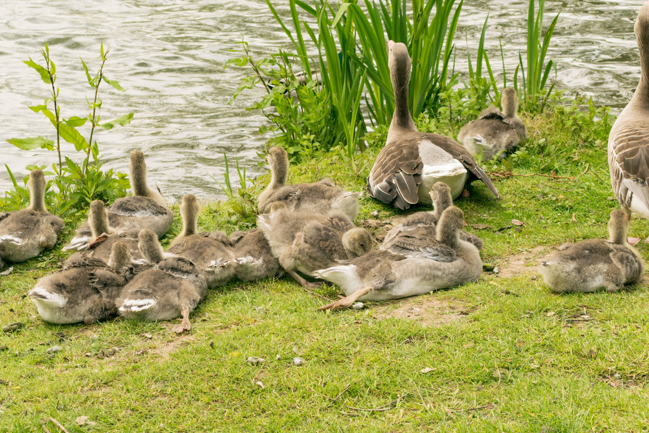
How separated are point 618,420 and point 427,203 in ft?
32.2

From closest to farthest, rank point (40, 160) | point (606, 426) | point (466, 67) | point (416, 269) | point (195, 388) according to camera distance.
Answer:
point (606, 426) < point (195, 388) < point (416, 269) < point (40, 160) < point (466, 67)

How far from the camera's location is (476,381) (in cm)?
1240

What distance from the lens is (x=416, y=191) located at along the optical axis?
18986mm

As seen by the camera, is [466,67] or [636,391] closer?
[636,391]

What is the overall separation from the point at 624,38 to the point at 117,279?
2635 cm

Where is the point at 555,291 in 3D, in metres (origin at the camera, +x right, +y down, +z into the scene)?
(2.09, 0.68, 15.06)

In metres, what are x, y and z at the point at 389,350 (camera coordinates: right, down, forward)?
(0.52, 1.08, 13.47)

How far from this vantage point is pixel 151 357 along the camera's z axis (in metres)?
14.0

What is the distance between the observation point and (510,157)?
75.9 ft

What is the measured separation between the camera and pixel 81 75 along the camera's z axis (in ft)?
121

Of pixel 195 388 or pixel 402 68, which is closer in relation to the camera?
pixel 195 388

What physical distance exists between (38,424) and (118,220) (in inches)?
292

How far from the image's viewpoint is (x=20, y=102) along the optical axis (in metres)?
33.8

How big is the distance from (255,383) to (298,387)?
0.37 meters

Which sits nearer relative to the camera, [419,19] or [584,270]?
[584,270]

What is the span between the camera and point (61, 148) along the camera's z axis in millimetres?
30336

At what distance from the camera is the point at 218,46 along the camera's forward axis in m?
40.0

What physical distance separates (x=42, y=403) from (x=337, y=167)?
11.5m

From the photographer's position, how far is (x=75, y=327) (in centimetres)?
1543

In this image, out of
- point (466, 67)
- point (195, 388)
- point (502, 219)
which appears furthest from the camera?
point (466, 67)

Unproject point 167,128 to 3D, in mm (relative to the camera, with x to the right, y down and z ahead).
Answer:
(-2977, -1664, 31489)

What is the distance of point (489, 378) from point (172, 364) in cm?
269
